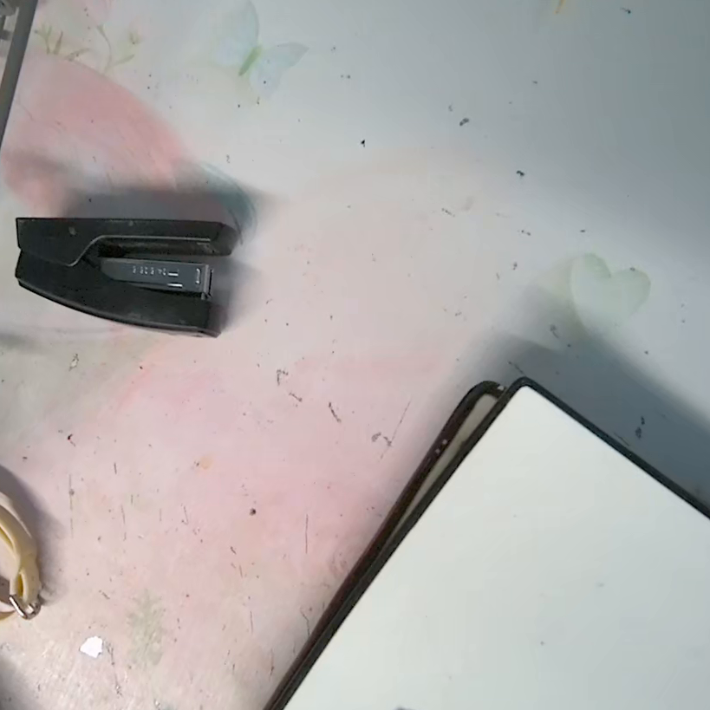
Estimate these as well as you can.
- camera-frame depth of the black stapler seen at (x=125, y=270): 27.4 cm.
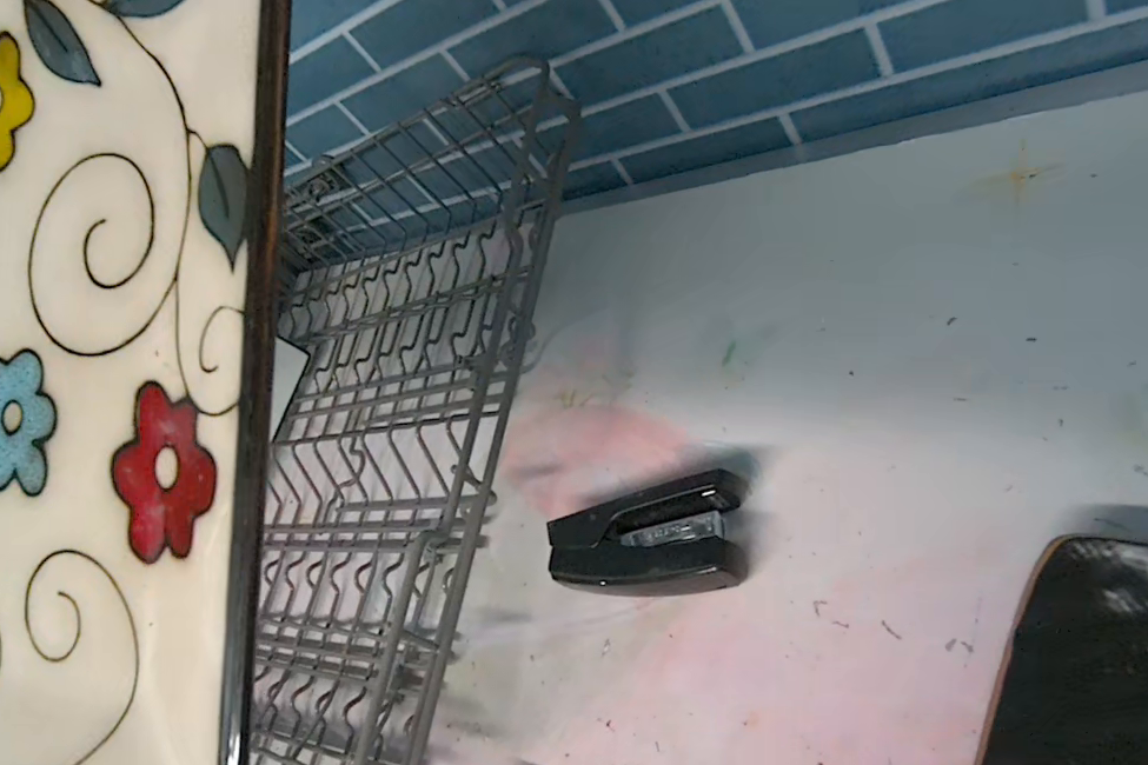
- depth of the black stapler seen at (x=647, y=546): 38.7 cm.
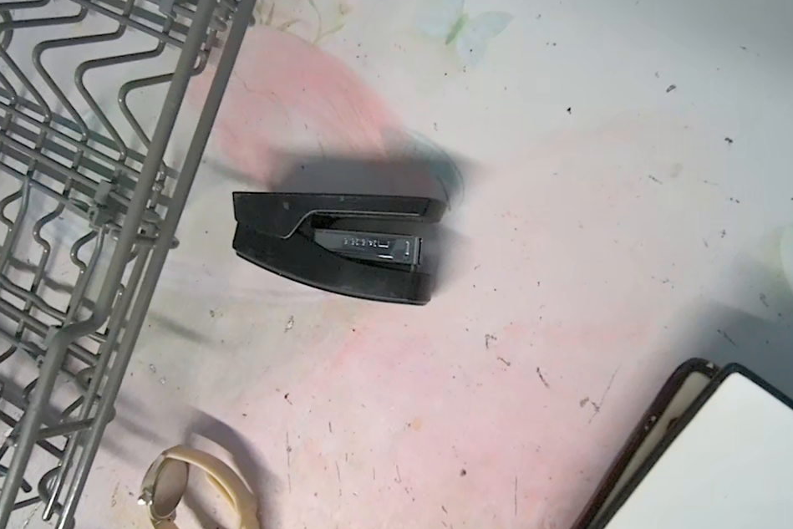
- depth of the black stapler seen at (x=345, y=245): 27.0 cm.
